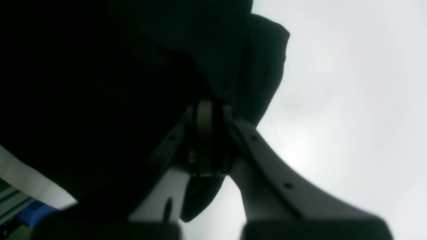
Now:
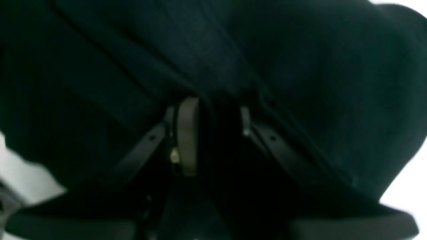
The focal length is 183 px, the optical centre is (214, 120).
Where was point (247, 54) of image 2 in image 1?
[182, 55]
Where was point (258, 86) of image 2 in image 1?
[188, 78]
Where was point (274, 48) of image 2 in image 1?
[201, 53]
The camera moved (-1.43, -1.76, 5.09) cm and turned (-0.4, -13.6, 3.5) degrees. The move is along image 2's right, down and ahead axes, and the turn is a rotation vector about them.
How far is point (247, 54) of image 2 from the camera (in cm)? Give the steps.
Match in image 1: (182, 55)
Lens distortion: small
With the camera's turn undone = (182, 55) rotated by (0.4, 13.6, -3.5) degrees = (222, 55)
Disparity in x = 222 - 247 = -25 px
Pixels from centre = 222 - 214 = 8 px
Depth = (focal length × move right - pixels from centre × move ahead) / disparity = (183 × (-1.43) - 8 × 5.09) / (-25) = (-261.69 - 40.72) / (-25) = -302.41 / (-25) = 12.1 cm
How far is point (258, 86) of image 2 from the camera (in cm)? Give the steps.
Match in image 1: (188, 78)
Lens distortion: small
With the camera's turn undone = (188, 78) rotated by (0.4, 13.6, -3.5) degrees = (229, 77)
Disparity in x = 229 - 258 = -29 px
Pixels from centre = 229 - 214 = 15 px
Depth = (focal length × move right - pixels from centre × move ahead) / disparity = (183 × (-1.43) - 15 × 5.09) / (-29) = (-261.69 - 76.35) / (-29) = -338.04 / (-29) = 11.7 cm
